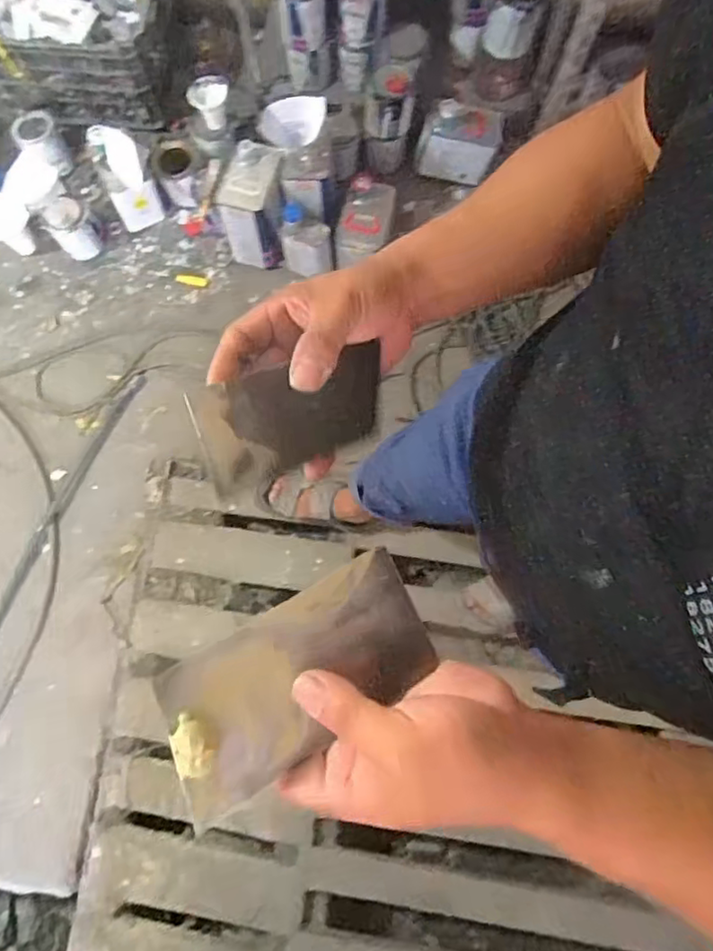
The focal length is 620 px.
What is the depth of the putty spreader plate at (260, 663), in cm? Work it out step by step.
Opposite edges: (172, 759), (411, 599)
True span ~ 13.9 cm
Span in the image = sqrt((411 - 172)**2 + (759 - 599)**2) = 288 px
Distance = focal length * true span / span in the image = 620 * 13.9 / 288 = 29.9 cm
